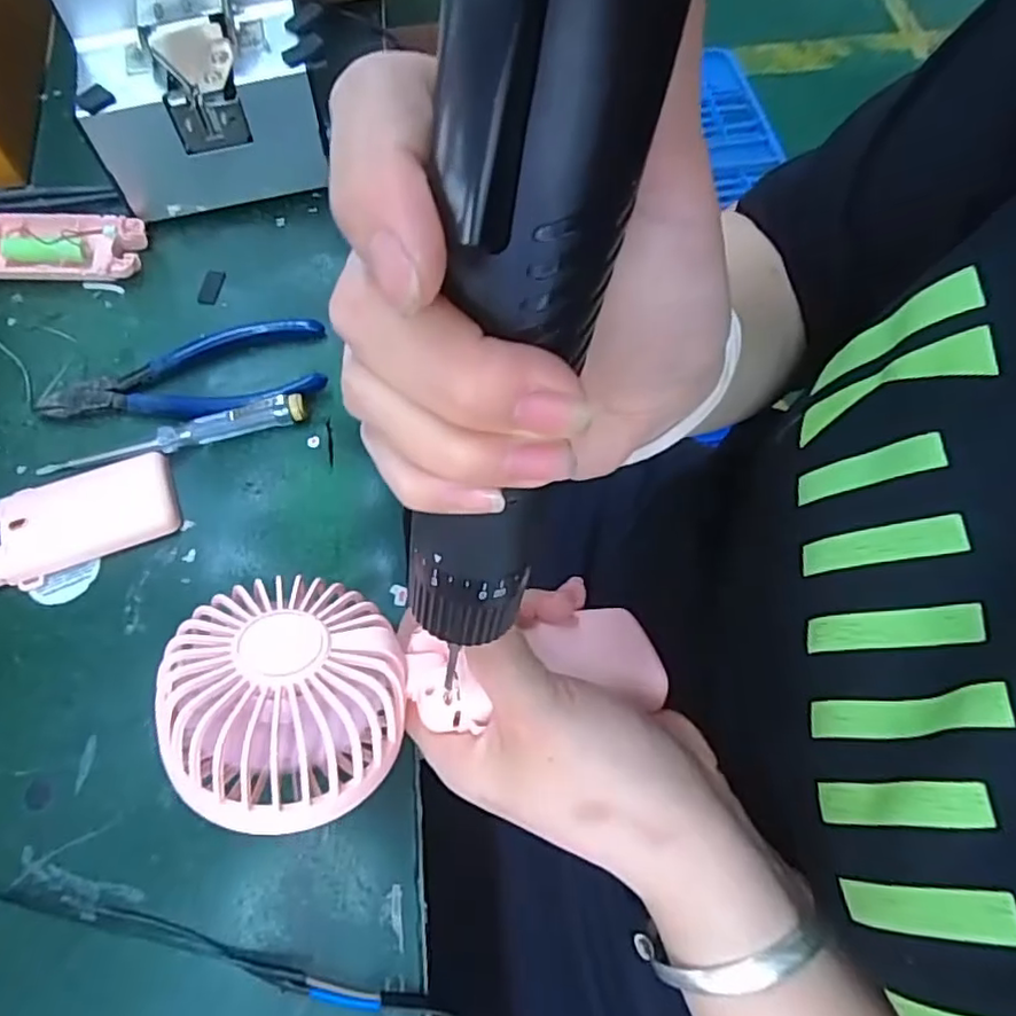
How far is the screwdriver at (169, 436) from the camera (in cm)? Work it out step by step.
Edge pixels: (35, 471), (308, 404)
Actual size across the view ≈ 14.2 cm
Size in pixels = √((308 − 35)² + (471 − 404)²) = 281 px
Focal length ≈ 670 px
Depth = focal length × actual size ÷ size in pixels = 670 × 14.2 ÷ 281 = 33.9 cm
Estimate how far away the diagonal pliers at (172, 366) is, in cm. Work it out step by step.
Edge pixels: (44, 394), (326, 336)
Actual size across the view ≈ 15.3 cm
Size in pixels = √((326 − 44)² + (394 − 336)²) = 288 px
Depth = focal length × actual size ÷ size in pixels = 670 × 15.3 ÷ 288 = 35.6 cm
